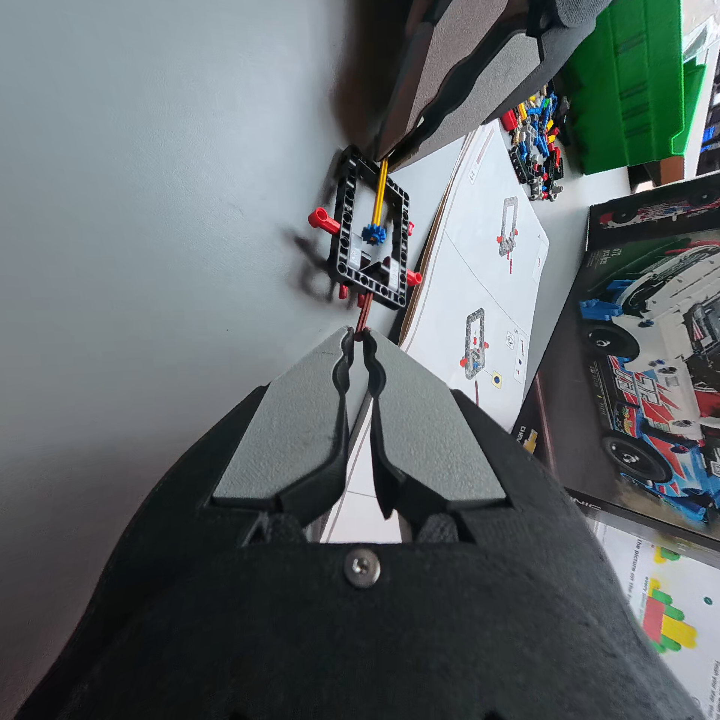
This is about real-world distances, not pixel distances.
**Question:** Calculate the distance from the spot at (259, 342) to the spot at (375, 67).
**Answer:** 19.4 centimeters.

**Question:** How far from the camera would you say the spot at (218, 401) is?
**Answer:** 15.0 centimeters.

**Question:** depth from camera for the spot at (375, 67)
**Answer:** 19.6 centimeters.

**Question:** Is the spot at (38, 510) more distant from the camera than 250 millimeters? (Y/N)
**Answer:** N.

